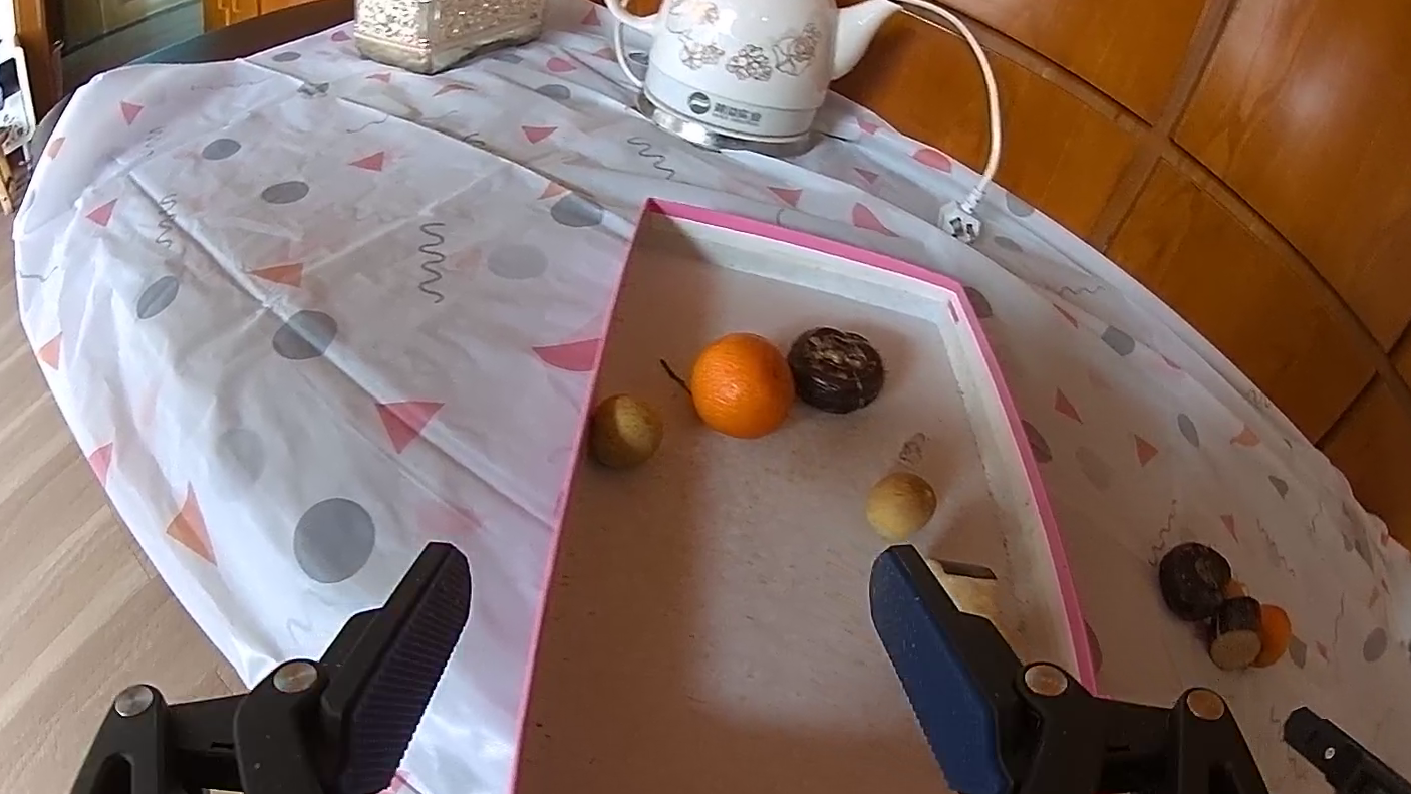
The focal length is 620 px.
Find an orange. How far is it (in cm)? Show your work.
Position in the image: (743, 386)
Edges: (724, 336), (757, 435)
Size in the image = sqrt((757 - 724)^2 + (435 - 336)^2) = 104 px
Physical size ≈ 3.9 cm
Depth = focal length * physical size / size in the image = 620 * 3.9 / 104 = 23.2 cm
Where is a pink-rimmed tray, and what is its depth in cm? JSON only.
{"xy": [721, 740], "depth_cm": 16.1}
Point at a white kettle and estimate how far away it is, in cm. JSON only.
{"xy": [749, 29], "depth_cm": 38.9}
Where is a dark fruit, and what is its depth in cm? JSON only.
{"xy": [837, 373], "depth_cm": 25.4}
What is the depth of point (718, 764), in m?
0.15
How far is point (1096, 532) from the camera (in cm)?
25.7
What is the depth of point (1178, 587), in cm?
22.9
